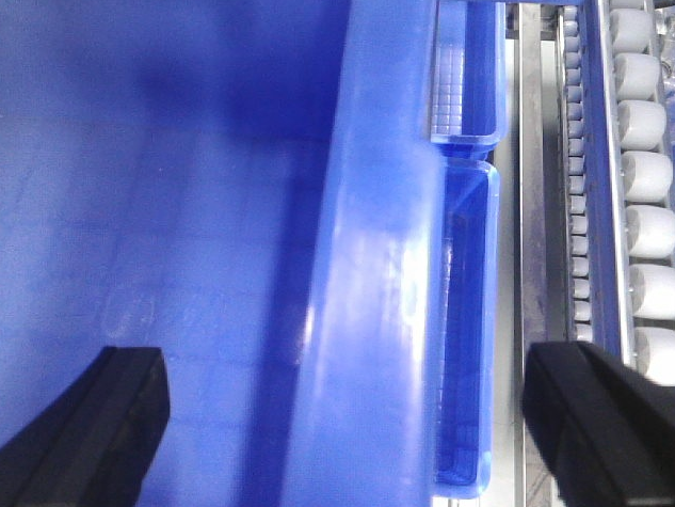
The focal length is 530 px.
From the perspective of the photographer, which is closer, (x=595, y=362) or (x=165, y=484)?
(x=595, y=362)

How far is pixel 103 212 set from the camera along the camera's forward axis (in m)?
0.291

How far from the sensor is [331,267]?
12.3cm

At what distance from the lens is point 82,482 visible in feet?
0.250

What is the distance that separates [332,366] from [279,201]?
187 mm

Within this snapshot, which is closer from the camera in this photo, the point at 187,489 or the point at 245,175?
the point at 187,489

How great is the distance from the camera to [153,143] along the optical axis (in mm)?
301

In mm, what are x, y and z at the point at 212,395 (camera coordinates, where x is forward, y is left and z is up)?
(260, 61, -69)

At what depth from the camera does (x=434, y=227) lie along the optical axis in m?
0.128

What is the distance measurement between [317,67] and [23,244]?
0.184 m

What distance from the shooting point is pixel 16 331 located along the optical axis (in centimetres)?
27.0

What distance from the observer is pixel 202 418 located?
257 mm

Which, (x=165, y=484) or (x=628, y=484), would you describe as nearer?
(x=628, y=484)

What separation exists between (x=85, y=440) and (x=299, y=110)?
219 mm

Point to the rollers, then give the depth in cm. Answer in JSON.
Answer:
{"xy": [647, 146], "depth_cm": 32.1}

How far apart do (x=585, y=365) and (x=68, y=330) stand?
0.251 metres

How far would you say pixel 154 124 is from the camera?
301mm

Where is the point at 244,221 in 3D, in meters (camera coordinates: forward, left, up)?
(0.288, 0.051, 0.018)
